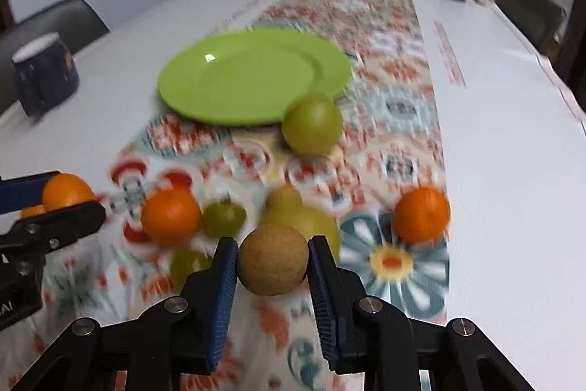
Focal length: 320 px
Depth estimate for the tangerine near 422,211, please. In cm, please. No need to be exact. Roughly 18cm.
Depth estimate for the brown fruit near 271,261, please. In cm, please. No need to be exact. Roughly 10cm.
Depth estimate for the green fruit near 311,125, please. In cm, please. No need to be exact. Roughly 23cm.
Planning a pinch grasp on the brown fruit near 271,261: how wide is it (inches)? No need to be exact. Roughly 1in.
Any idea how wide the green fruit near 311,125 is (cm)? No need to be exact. Roughly 5cm.
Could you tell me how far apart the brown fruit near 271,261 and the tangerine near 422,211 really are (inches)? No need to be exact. Roughly 5in.
